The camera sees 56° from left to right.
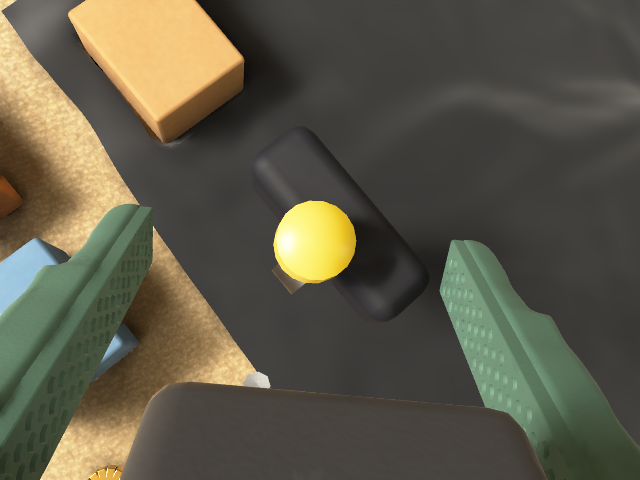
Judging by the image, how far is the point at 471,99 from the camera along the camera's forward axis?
0.454 m

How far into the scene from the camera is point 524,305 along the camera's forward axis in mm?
137

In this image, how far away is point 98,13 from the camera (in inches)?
14.87

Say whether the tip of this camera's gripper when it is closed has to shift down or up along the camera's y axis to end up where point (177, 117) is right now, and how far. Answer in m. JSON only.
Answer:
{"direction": "up", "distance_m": 0.081}

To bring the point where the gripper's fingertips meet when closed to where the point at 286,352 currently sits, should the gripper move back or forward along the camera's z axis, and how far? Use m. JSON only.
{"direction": "forward", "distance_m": 0.238}

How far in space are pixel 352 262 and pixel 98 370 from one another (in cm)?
24.9

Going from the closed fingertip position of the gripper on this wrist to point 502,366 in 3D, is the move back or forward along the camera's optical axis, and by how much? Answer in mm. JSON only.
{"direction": "back", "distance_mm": 47}

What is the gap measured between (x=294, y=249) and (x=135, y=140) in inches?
11.64

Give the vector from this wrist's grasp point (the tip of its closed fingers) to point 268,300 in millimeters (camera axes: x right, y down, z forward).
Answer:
(-29, 38, 239)

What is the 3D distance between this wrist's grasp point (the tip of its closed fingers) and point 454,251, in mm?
42

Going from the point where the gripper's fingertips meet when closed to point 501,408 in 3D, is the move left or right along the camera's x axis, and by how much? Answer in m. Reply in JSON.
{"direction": "right", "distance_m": 0.041}

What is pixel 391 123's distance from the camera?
0.445m

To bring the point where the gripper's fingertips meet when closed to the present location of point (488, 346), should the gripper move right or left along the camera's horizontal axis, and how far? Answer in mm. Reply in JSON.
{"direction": "right", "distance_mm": 41}

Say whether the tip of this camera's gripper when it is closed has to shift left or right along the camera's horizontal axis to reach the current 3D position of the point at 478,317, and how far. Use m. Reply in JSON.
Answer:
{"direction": "right", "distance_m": 0.041}

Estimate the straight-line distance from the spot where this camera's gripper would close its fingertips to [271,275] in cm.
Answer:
24.5

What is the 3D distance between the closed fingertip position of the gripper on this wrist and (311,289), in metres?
0.246

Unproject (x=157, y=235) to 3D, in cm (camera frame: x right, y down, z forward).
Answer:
(-11.0, -0.3, 41.2)

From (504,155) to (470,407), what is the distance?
42.5cm

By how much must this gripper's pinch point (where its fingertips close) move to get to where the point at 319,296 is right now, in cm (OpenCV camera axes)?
(0.5, 3.6, 24.5)

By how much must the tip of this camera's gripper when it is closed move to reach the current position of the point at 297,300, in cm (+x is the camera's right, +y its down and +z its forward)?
(-1.0, 3.8, 24.3)
